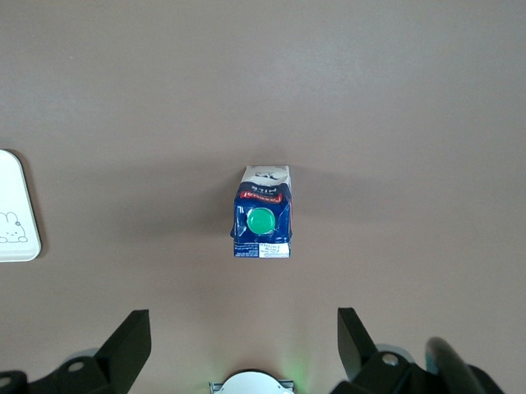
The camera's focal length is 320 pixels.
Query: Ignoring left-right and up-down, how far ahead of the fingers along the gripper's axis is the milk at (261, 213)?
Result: 8.8 in.
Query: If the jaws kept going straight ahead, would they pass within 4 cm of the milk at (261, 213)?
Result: Yes.
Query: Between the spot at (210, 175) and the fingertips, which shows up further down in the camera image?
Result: The fingertips.
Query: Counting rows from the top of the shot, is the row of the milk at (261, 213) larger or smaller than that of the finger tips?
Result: Smaller.
